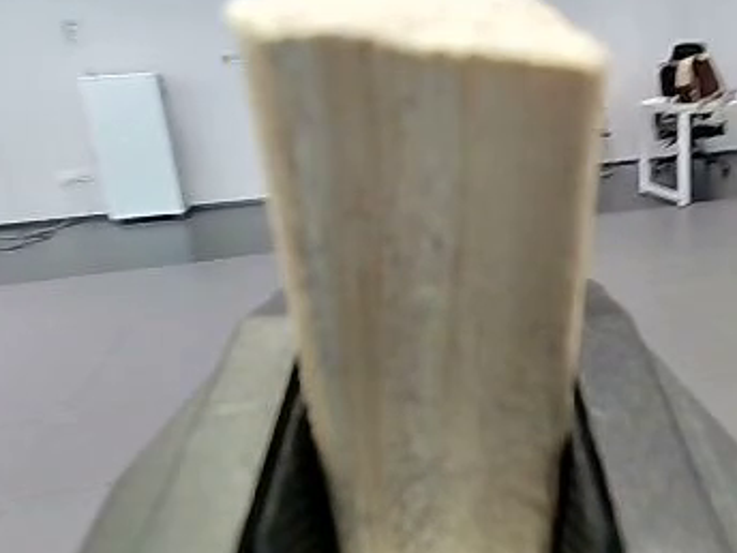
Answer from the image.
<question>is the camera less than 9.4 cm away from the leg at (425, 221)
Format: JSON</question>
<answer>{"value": true}</answer>
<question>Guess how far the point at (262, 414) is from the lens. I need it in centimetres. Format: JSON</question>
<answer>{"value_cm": 6.3}</answer>
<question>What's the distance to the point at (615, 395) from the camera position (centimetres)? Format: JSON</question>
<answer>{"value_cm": 5.9}</answer>
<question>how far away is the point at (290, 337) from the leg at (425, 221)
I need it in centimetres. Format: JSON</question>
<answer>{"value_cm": 2.5}</answer>
